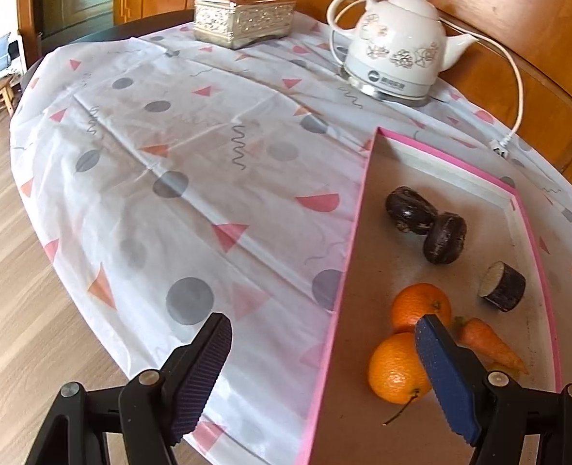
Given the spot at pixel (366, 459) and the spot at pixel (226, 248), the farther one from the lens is the spot at pixel (226, 248).
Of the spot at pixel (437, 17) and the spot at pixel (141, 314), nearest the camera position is the spot at pixel (141, 314).
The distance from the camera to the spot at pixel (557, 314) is 207 mm.
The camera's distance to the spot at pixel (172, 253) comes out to 191 mm.
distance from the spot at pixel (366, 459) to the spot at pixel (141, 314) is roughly 161 mm
